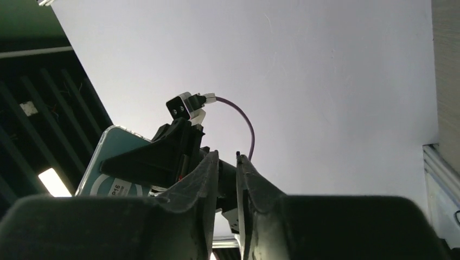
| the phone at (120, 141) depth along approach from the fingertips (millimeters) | 81 |
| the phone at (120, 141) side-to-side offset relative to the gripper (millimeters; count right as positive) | -126 |
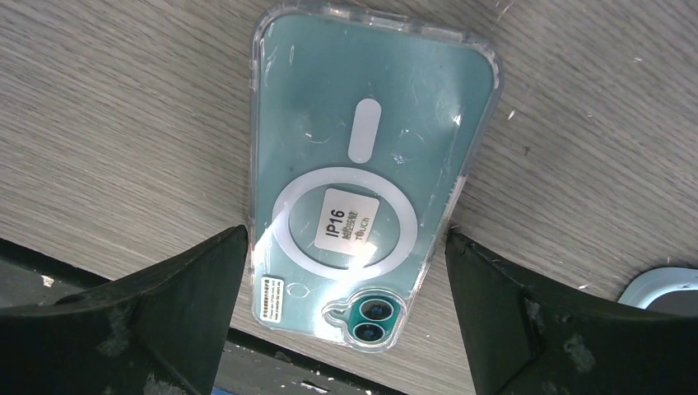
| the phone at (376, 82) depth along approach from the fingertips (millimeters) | 13 |
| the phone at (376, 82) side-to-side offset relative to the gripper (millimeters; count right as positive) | 11 |
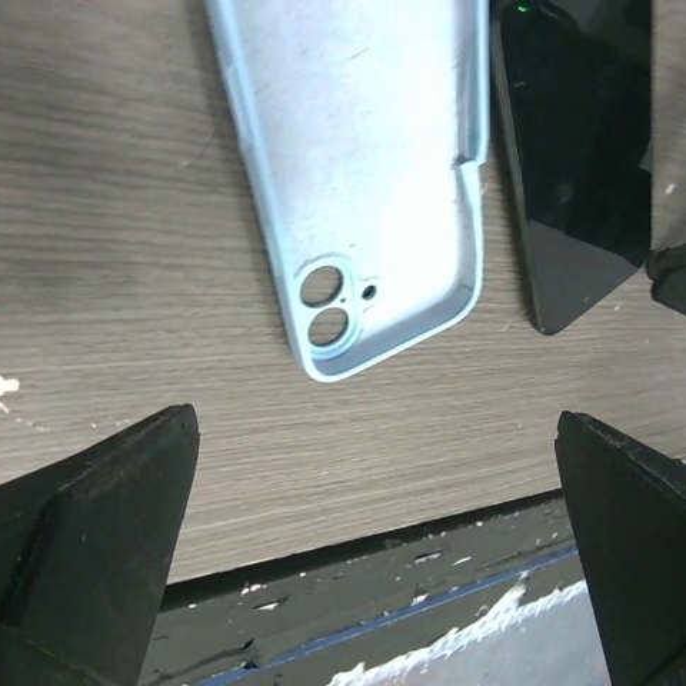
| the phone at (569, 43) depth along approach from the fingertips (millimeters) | 121 |
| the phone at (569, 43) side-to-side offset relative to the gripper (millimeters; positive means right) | 63 |
